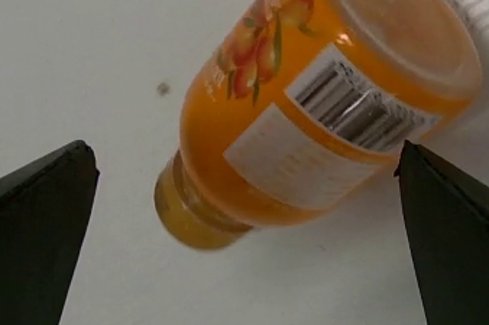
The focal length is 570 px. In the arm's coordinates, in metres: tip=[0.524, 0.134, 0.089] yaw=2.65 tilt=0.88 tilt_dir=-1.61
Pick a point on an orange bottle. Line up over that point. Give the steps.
Orange bottle: at (349, 58)
Where the gripper would land: (247, 157)
Error right in the picture ≈ 0.027 m
Error up in the picture ≈ 0.027 m
Picture right, in the arm's axes = (cos(yaw), sin(yaw)) = (cos(2.65), sin(2.65)) = (-0.882, 0.472)
Picture up, in the arm's axes = (-sin(yaw), cos(yaw)) = (-0.472, -0.882)
Move = error right × picture right + error up × picture up = 0.027 × (-0.882, 0.472) + 0.027 × (-0.472, -0.882) = (-0.037, -0.011) m
Goal = tip + move = (0.524, 0.134) + (-0.037, -0.011) = (0.487, 0.123) m
Distance to move = √((-0.037)² + (-0.011)²) = 0.039 m
Lined up already (within 0.02 m)? 0.039 ≥ 0.02, so no
